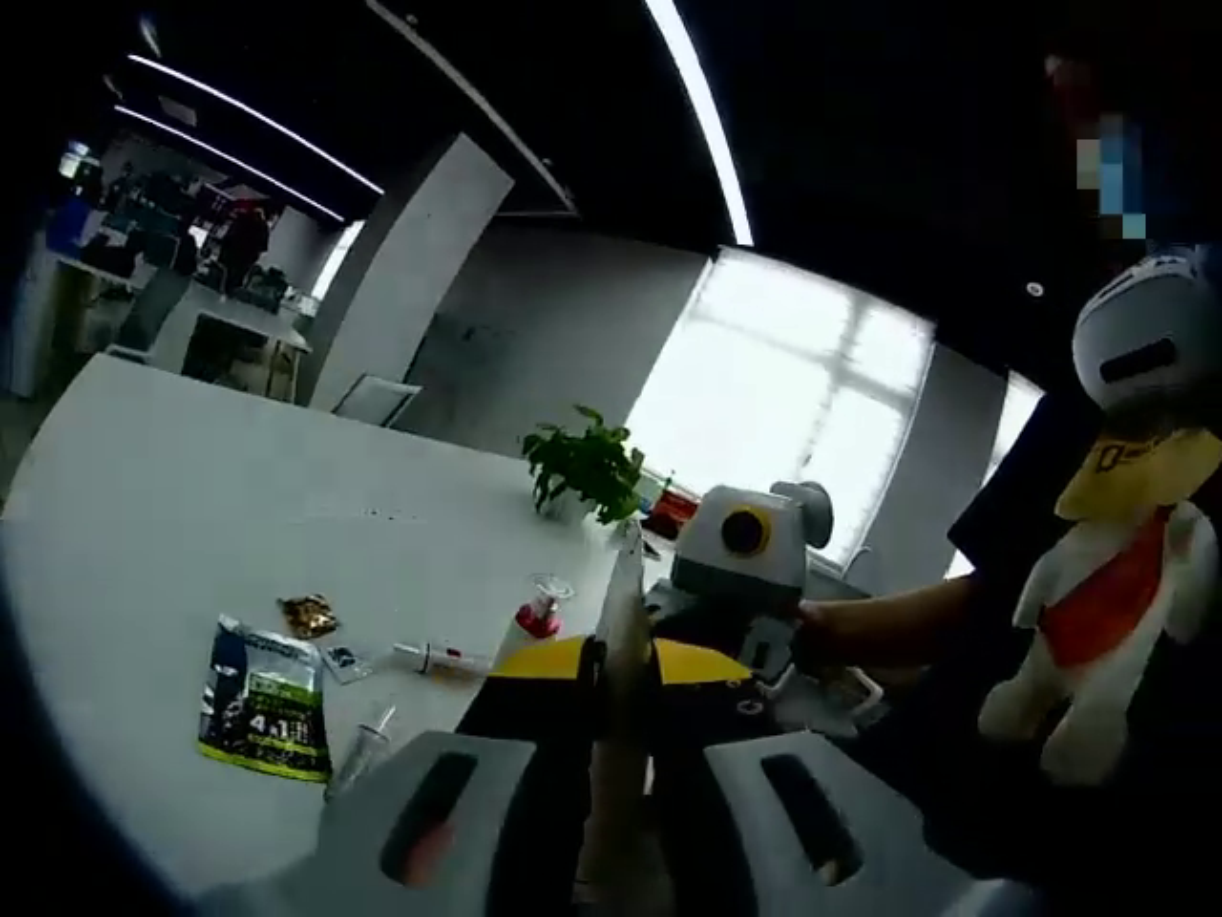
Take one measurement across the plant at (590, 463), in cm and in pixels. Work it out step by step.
Physical span ≈ 36.4 cm
Endpoints: (523, 455), (641, 470)
Span in pixels = sqrt((641 - 523)^2 + (470 - 455)^2) = 119 px
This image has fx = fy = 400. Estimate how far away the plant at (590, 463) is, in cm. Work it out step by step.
Depth = focal length * physical span / span in pixels = 400 * 36.4 / 119 = 122.4 cm
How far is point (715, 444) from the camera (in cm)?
266.1
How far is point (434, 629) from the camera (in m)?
0.437
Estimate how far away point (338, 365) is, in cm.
232.3
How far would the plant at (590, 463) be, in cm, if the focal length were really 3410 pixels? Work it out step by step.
Depth = focal length * physical span / span in pixels = 3410 * 36.4 / 119 = 1043.1 cm
